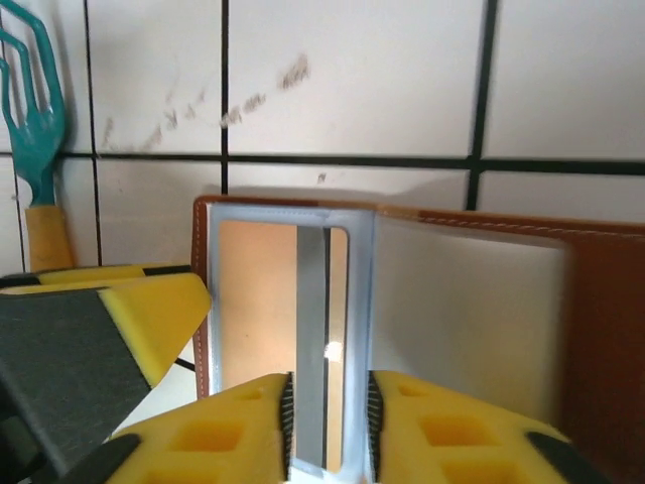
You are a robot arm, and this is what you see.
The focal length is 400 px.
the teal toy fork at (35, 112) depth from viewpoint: 231 mm
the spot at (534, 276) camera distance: 104 mm
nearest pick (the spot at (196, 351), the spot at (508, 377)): the spot at (508, 377)
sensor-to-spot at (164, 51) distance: 177 mm
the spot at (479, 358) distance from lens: 115 mm
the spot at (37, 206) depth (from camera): 228 mm
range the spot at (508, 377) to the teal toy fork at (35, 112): 276 mm
